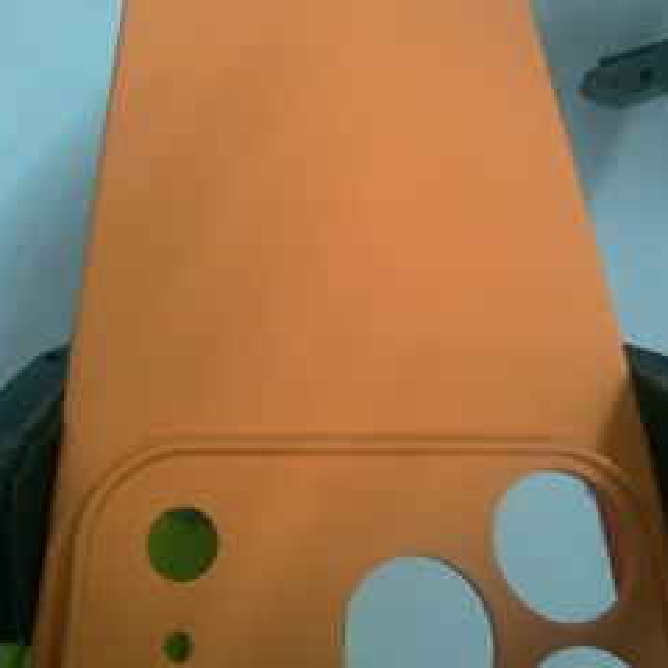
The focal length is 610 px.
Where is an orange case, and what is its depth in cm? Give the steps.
Location: (346, 357)
Endpoints: (76, 334), (616, 334)
Size in pixels = 616 - 76 = 540 px
True size: about 6.6 cm
Distance = focal length * true size / size in pixels = 610 * 6.6 / 540 = 7.5 cm
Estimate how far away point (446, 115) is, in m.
0.091
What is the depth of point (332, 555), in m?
0.063
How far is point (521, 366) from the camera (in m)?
0.073
